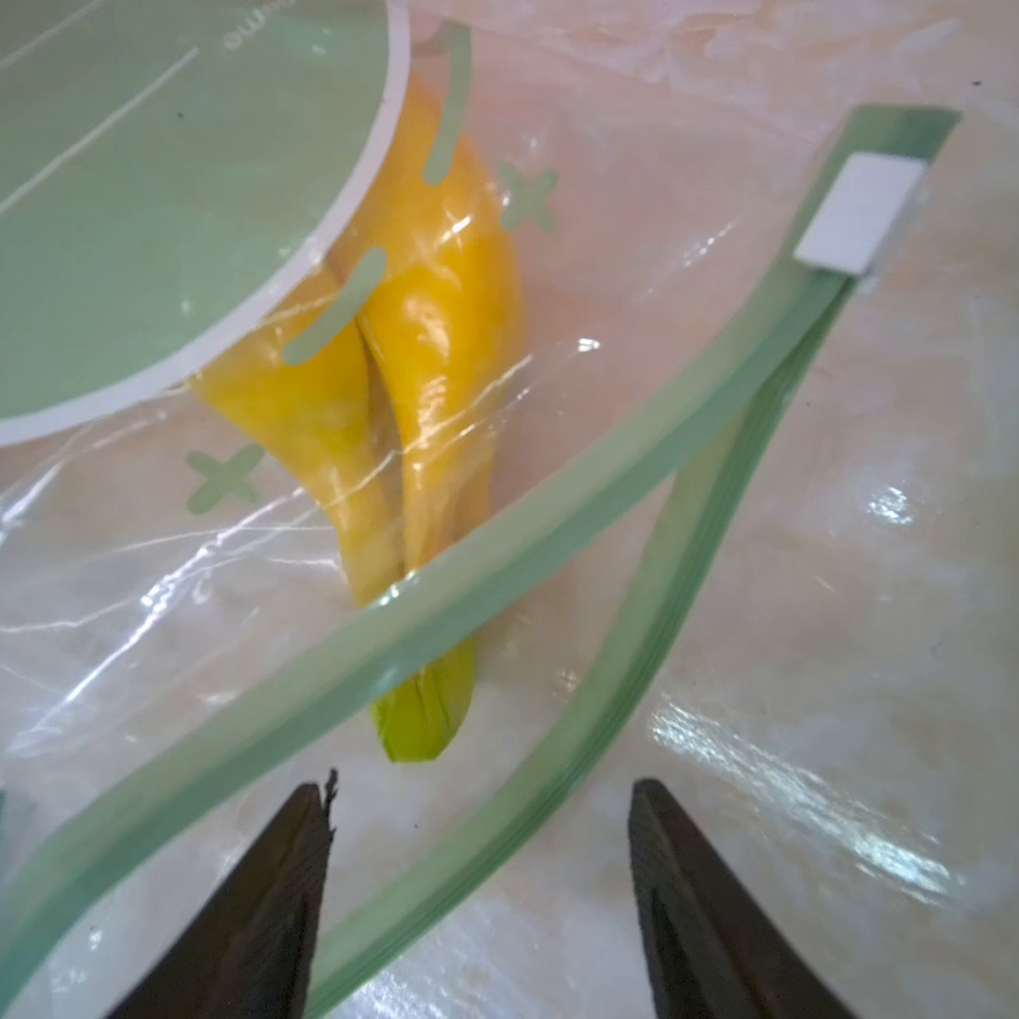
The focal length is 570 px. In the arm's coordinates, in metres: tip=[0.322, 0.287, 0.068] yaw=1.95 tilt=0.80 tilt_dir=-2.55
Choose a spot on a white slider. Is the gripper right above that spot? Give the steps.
White slider: pixel (863, 211)
Going straight down, the gripper lands at: (515, 778)
Error right in the image: about 0.061 m
Error up in the image: about 0.080 m
Image right, in the arm's axes = (cos(yaw), sin(yaw)) = (cos(1.95), sin(1.95)) = (-0.370, 0.929)
Image up, in the arm's axes = (-sin(yaw), cos(yaw)) = (-0.929, -0.370)
Move = error right * image right + error up * image up = 0.061 * (-0.370, 0.929) + 0.080 * (-0.929, -0.370) = (-0.097, 0.027) m
Goal = tip + move = (0.322, 0.287) + (-0.097, 0.027) = (0.225, 0.314) m
Length of the move = sqrt((-0.097)^2 + 0.027^2) = 0.101 m
Lined up (within 0.02 m)? 0.101 >= 0.02, so no
